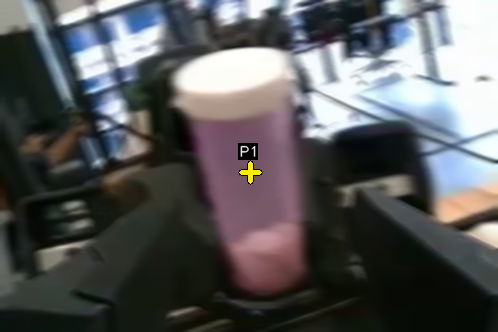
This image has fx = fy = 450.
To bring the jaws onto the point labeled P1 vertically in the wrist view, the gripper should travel 12 mm up.
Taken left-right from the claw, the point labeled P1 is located 7 mm left.
